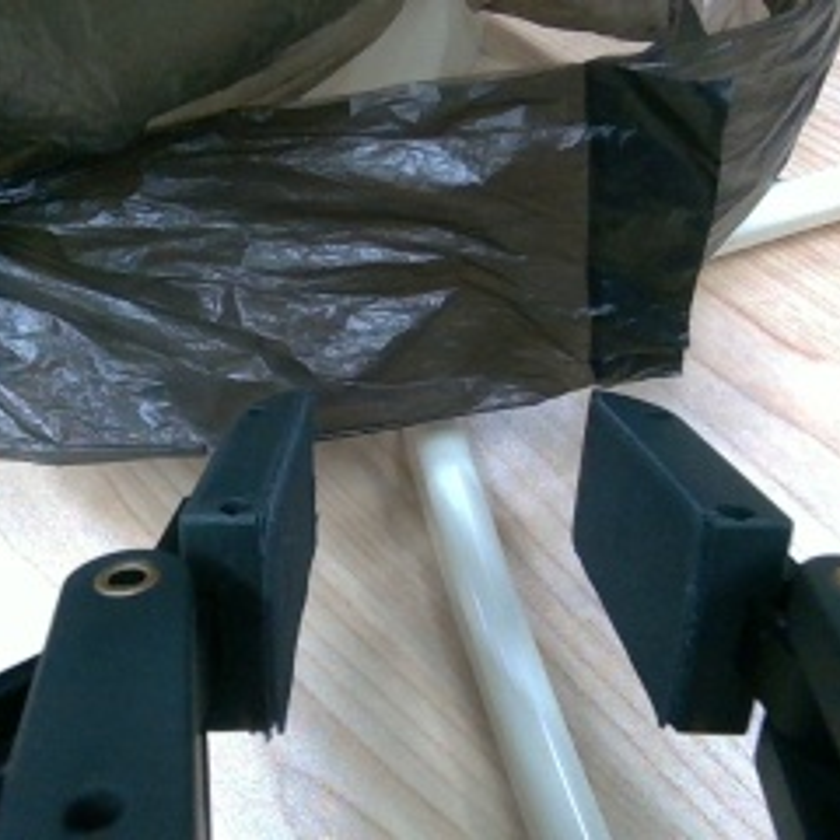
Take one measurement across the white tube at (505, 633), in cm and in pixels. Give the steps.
Actual size ≈ 1.1 cm
Edges: (465, 648), (528, 625)
Size in pixels = √((528 − 465)² + (648 − 625)²) = 67 px
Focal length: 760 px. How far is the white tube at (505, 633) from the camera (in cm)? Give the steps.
Depth = focal length × actual size / size in pixels = 760 × 1.1 / 67 = 12.5 cm
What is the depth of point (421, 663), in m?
0.133
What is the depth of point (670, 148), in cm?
9.4
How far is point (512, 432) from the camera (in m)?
0.150
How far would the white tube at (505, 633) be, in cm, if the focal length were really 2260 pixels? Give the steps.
Depth = focal length × actual size / size in pixels = 2260 × 1.1 / 67 = 37.1 cm
